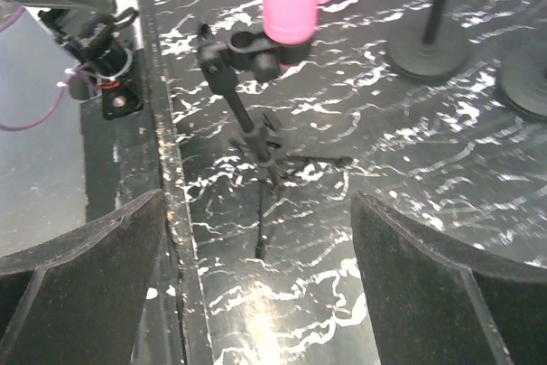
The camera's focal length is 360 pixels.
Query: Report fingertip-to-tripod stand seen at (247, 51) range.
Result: 0.105 m.
